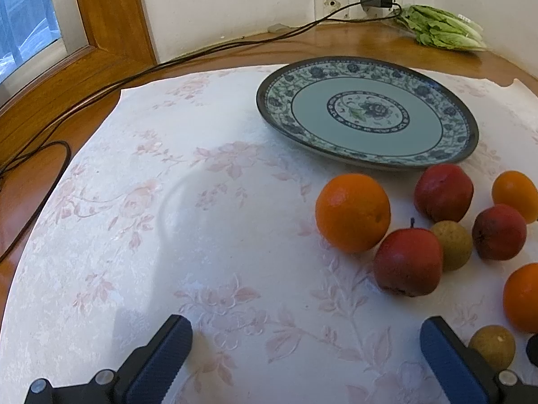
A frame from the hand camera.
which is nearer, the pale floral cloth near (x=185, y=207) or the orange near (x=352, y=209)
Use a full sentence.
Comparing the pale floral cloth near (x=185, y=207) with the orange near (x=352, y=209), the nearer to the camera is the orange.
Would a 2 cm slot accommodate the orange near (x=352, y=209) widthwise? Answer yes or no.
no
